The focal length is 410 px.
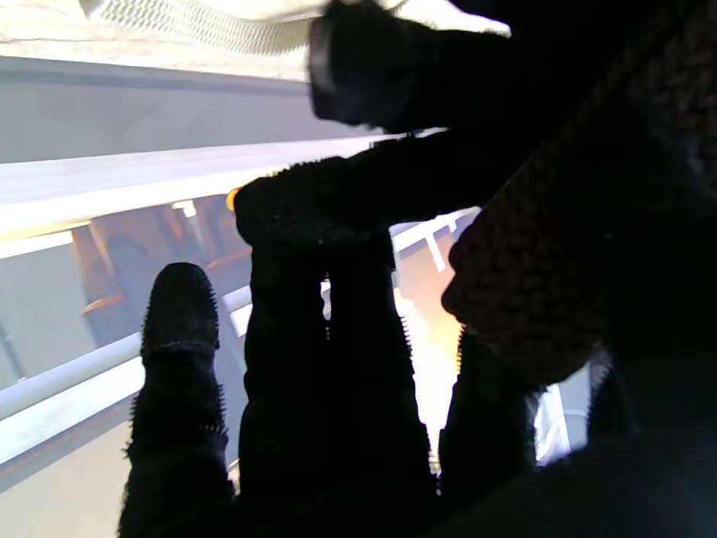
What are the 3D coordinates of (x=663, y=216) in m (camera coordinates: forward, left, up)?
(0.060, -0.046, 0.008)

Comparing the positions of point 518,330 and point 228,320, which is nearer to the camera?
point 518,330

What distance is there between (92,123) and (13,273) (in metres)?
0.145

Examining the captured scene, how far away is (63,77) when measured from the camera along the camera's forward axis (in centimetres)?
34.3

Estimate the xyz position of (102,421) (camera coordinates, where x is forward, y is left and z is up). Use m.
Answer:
(0.316, 0.198, -0.118)

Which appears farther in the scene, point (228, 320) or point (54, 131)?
point (228, 320)

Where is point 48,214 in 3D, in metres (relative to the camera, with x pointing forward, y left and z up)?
(0.318, 0.242, 0.043)

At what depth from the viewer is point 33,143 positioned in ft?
1.050

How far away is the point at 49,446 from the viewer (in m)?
0.288

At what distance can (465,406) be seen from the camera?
113mm

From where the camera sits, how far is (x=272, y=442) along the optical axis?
9.5cm

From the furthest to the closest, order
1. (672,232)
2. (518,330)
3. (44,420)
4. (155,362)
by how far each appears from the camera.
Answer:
1. (44,420)
2. (155,362)
3. (518,330)
4. (672,232)

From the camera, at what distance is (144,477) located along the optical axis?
0.101 m

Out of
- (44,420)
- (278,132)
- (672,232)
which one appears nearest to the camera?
(672,232)

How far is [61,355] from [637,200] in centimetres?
36.8

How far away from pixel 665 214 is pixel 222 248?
0.416 metres

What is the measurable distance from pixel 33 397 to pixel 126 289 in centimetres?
10.1

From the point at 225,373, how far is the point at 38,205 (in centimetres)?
21.1

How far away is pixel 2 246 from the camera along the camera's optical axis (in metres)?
0.293

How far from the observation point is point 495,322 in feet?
0.318

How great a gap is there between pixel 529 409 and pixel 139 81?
442 mm

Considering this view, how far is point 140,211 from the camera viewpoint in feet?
1.227

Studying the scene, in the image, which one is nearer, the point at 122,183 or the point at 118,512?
the point at 118,512
